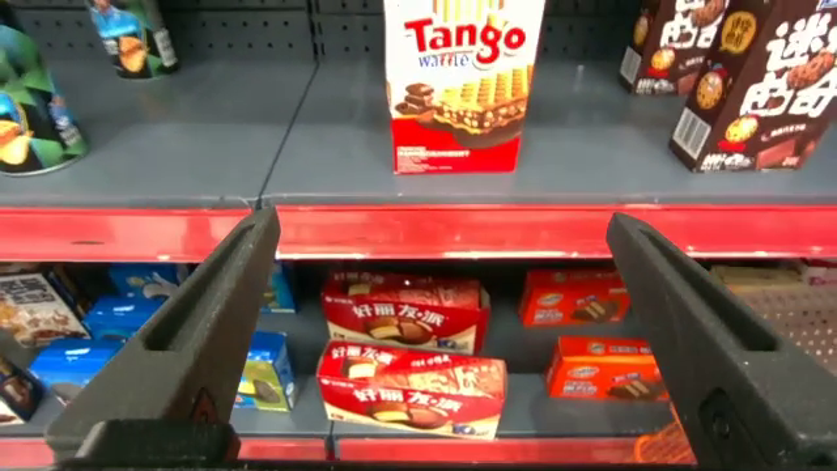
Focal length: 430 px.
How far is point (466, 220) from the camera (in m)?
0.323
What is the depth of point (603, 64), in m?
0.525
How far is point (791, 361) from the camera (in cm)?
7.3
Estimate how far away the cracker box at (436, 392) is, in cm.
53.2
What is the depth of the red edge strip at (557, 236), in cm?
32.9
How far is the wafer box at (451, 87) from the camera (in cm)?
30.2
